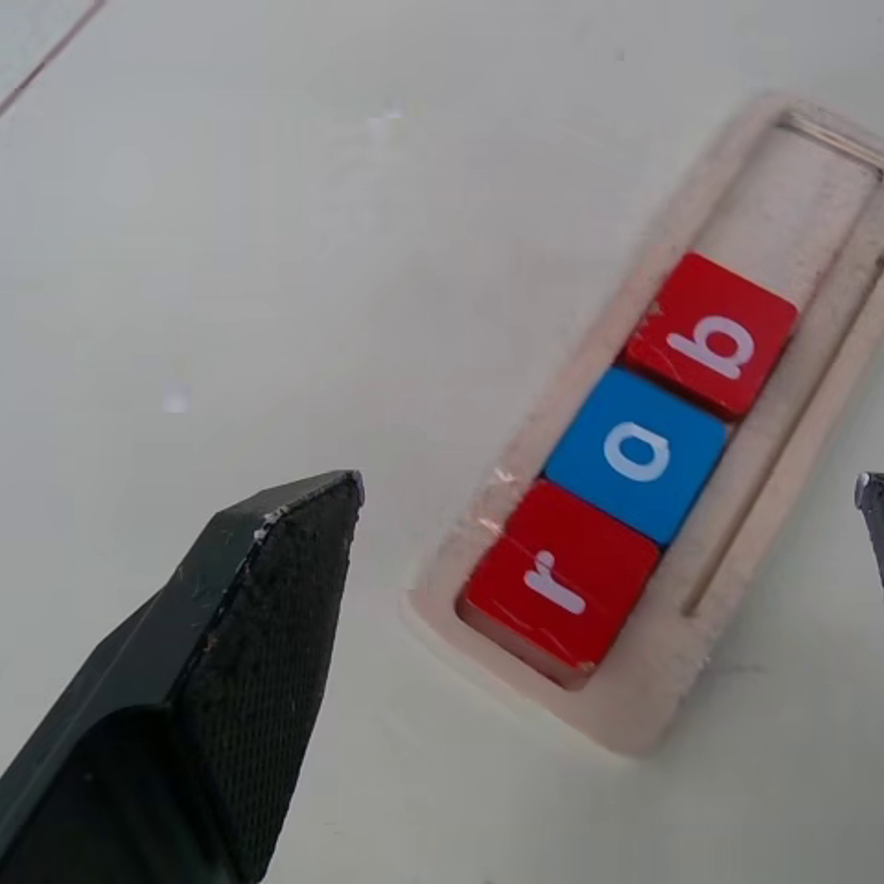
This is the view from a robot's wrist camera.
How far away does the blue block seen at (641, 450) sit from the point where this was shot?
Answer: 6.2 inches
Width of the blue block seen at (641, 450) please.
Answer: 1.2 inches
